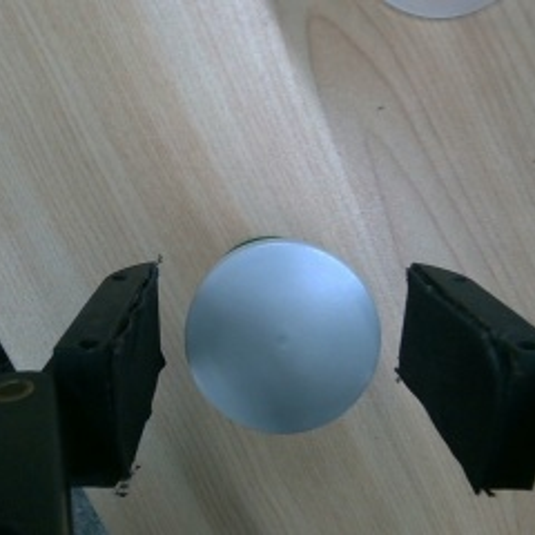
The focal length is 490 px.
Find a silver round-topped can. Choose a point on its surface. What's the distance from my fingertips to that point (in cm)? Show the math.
Where the fingertips would meet: pixel (278, 295), depth ~ 11.2 cm
Silver round-topped can: pixel (281, 335), depth ~ 10.1 cm
Forward = object depth - fingertip depth = 10.1 - 11.2 = -1.1 cm
Right of the fingertips ~ 0.0 cm
Down from the fingertips ~ 0.8 cm
Total distance = sqrt(forward**2 + right**2 + down**2) = sqrt((-1.1)**2 + 0.0**2 + 0.8**2) = 1.4 cm
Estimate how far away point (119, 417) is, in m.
0.073
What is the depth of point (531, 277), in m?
0.150
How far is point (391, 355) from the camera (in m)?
0.153
